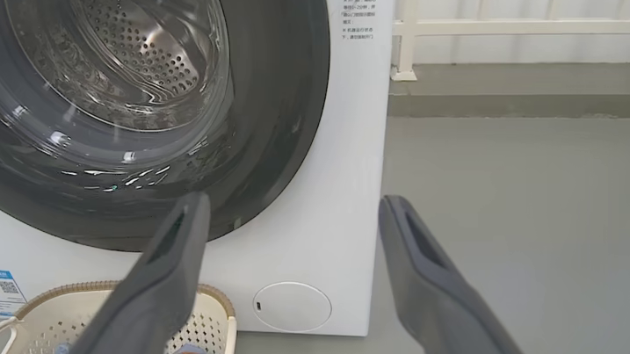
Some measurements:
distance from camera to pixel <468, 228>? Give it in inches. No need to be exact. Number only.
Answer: 34
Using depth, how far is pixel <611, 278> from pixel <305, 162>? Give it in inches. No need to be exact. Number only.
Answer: 23
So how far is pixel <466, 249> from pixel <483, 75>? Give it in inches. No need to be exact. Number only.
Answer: 28
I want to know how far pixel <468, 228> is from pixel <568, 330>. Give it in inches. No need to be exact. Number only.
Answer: 9
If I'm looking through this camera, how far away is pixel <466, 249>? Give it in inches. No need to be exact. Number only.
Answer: 32
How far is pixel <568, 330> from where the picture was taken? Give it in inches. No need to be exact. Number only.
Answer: 26
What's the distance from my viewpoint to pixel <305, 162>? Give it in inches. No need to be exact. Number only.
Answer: 18
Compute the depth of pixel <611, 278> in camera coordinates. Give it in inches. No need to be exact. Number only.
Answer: 29
